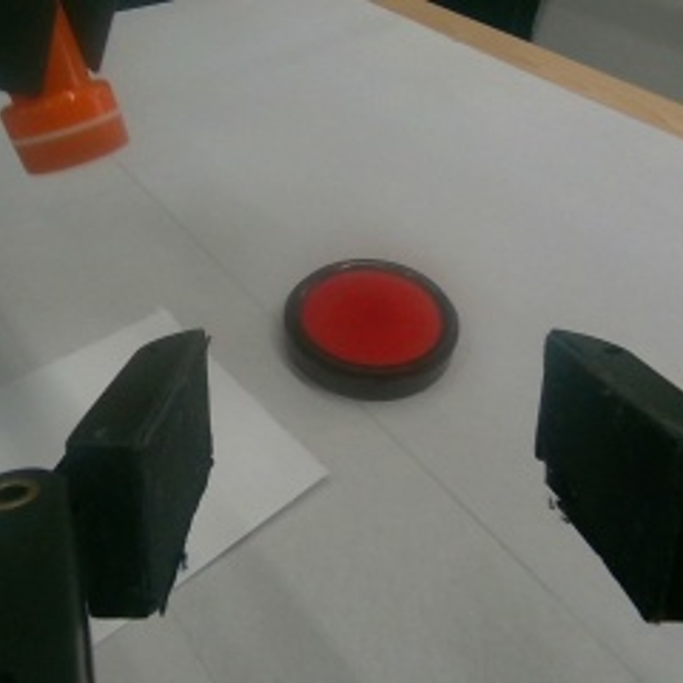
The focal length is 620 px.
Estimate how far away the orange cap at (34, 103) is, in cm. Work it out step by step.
Actual span ≈ 2.1 cm
Endpoints: (3, 119), (90, 76)
Span in pixels = √((90 − 3)² + (119 − 76)²) = 97 px
Depth = focal length × actual span ÷ span in pixels = 620 × 2.1 ÷ 97 = 13.4 cm
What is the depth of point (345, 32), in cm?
48.1
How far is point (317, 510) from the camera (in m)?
0.198
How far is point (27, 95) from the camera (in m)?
0.130
